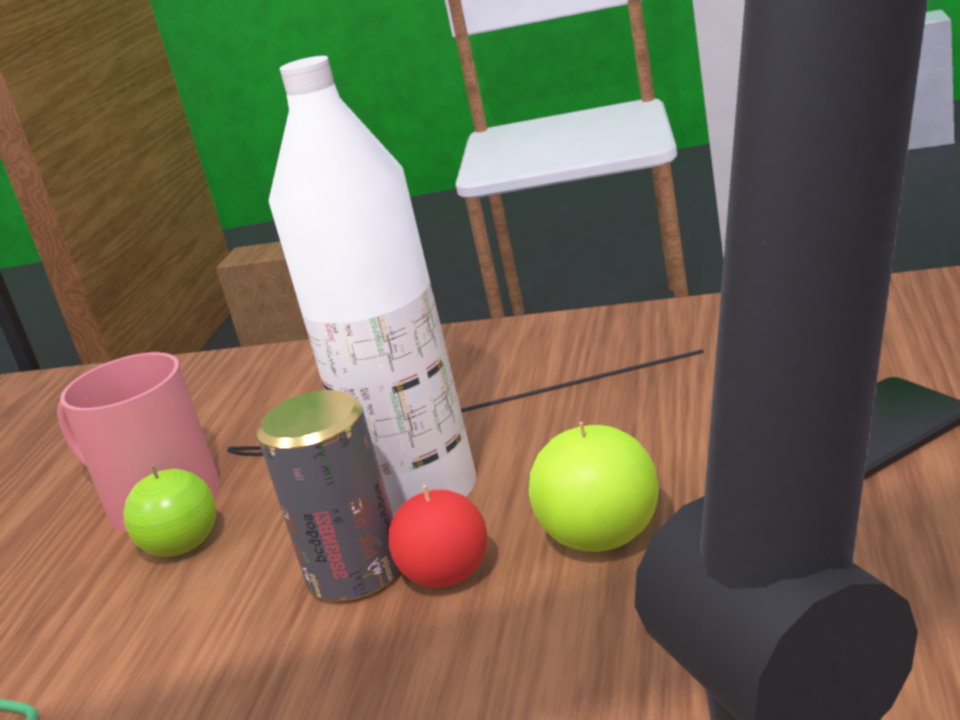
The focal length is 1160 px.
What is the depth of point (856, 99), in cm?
30.9
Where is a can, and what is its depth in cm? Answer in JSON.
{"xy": [330, 493], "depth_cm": 69.5}
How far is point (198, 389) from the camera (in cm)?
107.9
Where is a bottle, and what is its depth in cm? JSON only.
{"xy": [366, 286], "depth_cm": 72.8}
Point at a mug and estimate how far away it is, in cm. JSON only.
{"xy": [134, 427], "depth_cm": 82.8}
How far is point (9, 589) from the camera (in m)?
0.830
